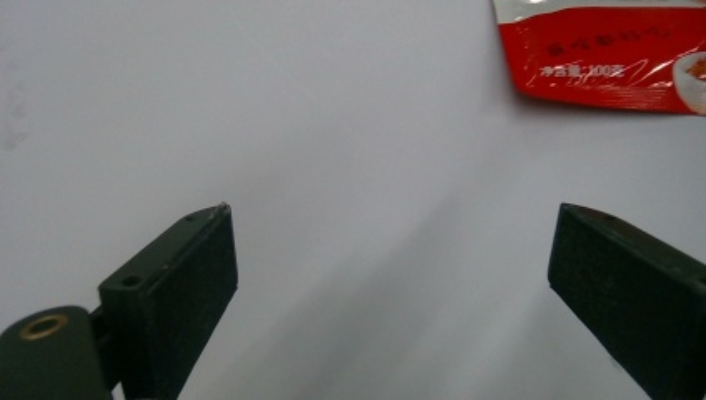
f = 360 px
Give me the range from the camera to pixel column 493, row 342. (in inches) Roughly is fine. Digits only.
5
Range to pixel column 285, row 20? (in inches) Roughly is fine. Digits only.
9
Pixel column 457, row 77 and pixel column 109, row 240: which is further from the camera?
pixel column 457, row 77
